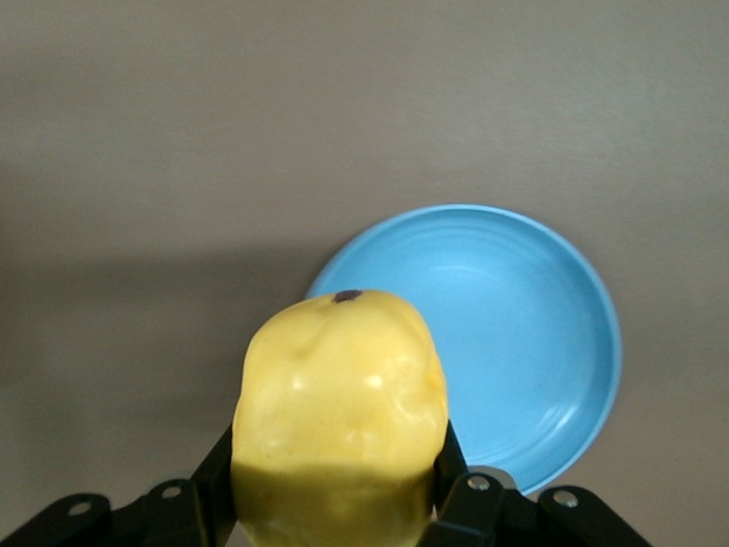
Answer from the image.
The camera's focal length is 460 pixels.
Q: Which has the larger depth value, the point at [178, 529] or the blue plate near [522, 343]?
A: blue plate near [522, 343]
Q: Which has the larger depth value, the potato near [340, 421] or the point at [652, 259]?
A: point at [652, 259]
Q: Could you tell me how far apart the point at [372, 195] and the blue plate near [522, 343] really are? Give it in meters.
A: 0.132
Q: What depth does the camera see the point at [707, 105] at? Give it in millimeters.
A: 265
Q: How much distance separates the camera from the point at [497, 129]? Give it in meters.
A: 0.275
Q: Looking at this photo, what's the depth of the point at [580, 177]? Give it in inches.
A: 10.9
